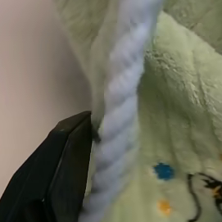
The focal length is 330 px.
Compared with the spot at <30, 135>, is the spot at <115, 137> closer to the camera? Return a boolean. -> true
Which one is less deep in the scene, the spot at <208, 64> or the spot at <50, 195>? -> The spot at <50, 195> is closer.
How much distance separates the camera from the spot at <12, 18>? -> That's 26.5cm.
I'd like the distance from the camera to the spot at <42, 115>. -> I'd say 20.5cm.
